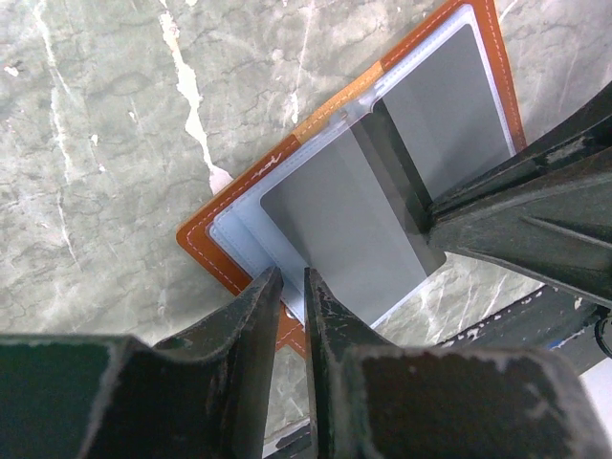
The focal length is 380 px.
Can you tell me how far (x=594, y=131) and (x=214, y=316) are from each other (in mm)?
148

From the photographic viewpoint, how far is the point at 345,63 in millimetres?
141

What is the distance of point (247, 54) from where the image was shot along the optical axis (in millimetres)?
125

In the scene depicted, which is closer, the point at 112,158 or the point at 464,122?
the point at 112,158

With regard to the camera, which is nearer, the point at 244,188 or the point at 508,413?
the point at 508,413

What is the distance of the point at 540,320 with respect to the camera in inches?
10.62

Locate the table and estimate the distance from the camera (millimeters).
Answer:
(115, 143), 118 millimeters

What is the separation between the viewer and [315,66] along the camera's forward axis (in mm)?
137

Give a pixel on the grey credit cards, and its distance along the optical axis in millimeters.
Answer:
[335, 230], 154 millimeters

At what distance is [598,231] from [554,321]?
17.9cm

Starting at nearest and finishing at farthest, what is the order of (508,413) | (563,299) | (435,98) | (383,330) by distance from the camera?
1. (508,413)
2. (435,98)
3. (383,330)
4. (563,299)

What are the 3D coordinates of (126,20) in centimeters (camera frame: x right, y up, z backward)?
(-5.2, 6.2, -10.8)

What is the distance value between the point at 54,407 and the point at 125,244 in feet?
0.356

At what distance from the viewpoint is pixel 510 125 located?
182mm

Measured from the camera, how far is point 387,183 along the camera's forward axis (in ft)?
0.511

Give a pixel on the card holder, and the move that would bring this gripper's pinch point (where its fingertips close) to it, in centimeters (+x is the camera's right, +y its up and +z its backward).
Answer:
(233, 225), offset (-2.8, 2.1, 1.0)

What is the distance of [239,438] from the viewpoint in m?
0.072

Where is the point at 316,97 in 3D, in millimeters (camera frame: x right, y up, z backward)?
(4, 51, -141)

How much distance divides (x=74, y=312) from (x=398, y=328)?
155mm

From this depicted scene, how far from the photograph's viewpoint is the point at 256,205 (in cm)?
13.9
